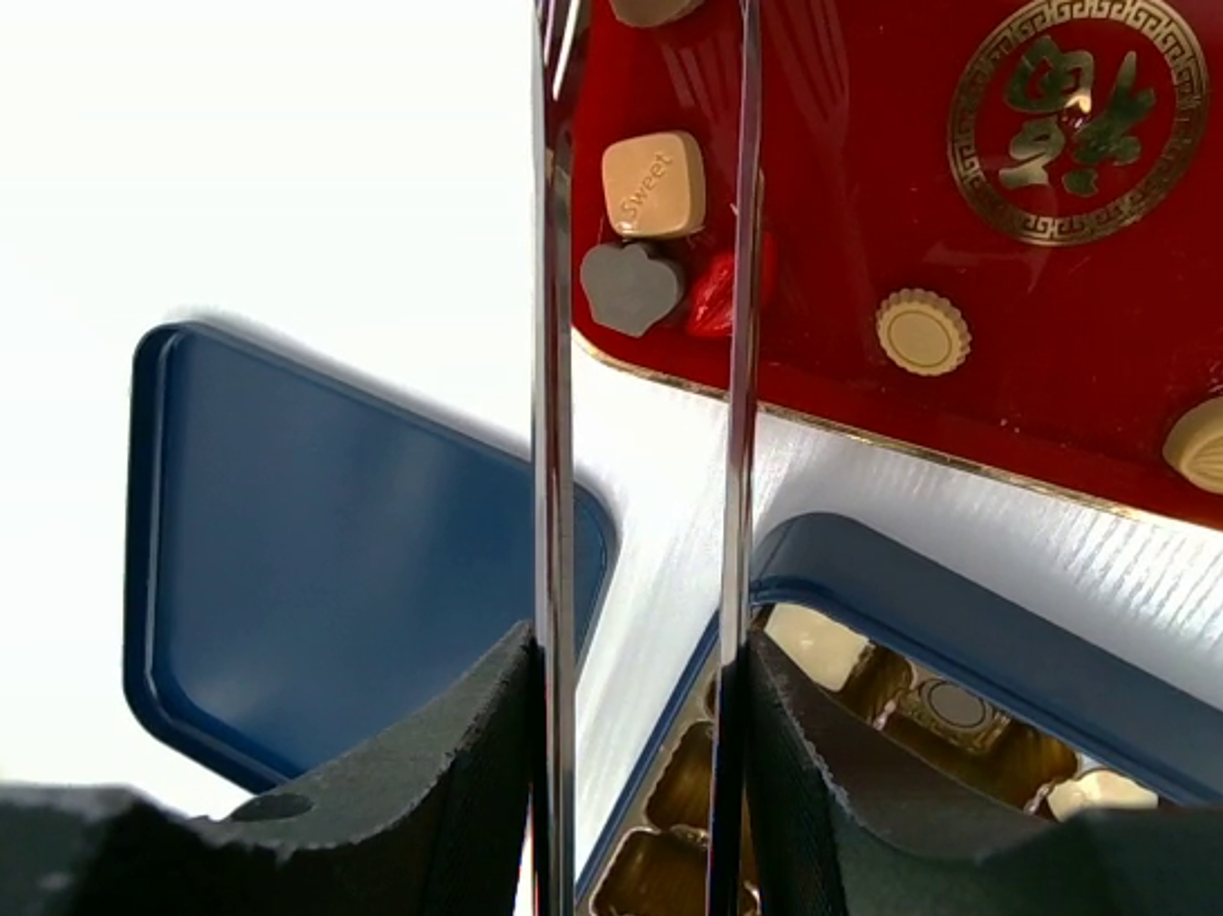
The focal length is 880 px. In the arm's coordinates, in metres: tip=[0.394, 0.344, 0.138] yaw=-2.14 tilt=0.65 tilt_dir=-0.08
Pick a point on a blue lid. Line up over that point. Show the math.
Blue lid: at (330, 549)
Going straight down, the gripper lands at: (779, 483)
Gap right in the picture ≈ -0.163 m
Gap up in the picture ≈ -0.040 m
Picture right, in the arm's axes = (cos(yaw), sin(yaw)) = (cos(-2.14), sin(-2.14)) = (-0.539, -0.842)
Picture up, in the arm's axes = (-sin(yaw), cos(yaw)) = (0.842, -0.539)
Move = gap right × picture right + gap up × picture up = -0.163 × (-0.539, -0.842) + (-0.040) × (0.842, -0.539) = (0.054, 0.159) m
New position = tip + move = (0.394, 0.344) + (0.054, 0.159) = (0.448, 0.503) m
Distance to move = √(0.054² + 0.159²) = 0.168 m
Already lined up (within 0.02 m)? 0.168 ≥ 0.02, so no
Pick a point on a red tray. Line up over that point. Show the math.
Red tray: at (1192, 281)
Going straight down, the gripper lands at: (779, 483)
Gap right in the picture ≈ 0.096 m
Gap up in the picture ≈ 0.058 m
Picture right, in the arm's axes = (cos(yaw), sin(yaw)) = (cos(-2.14), sin(-2.14)) = (-0.539, -0.842)
Picture up, in the arm's axes = (-sin(yaw), cos(yaw)) = (0.842, -0.539)
Move = gap right × picture right + gap up × picture up = 0.096 × (-0.539, -0.842) + 0.058 × (0.842, -0.539) = (-0.003, -0.112) m
New position = tip + move = (0.394, 0.344) + (-0.003, -0.112) = (0.391, 0.232) m
Distance to move = √((-0.003)² + (-0.112)²) = 0.112 m
Already lined up (within 0.02 m)? 0.112 ≥ 0.02, so no
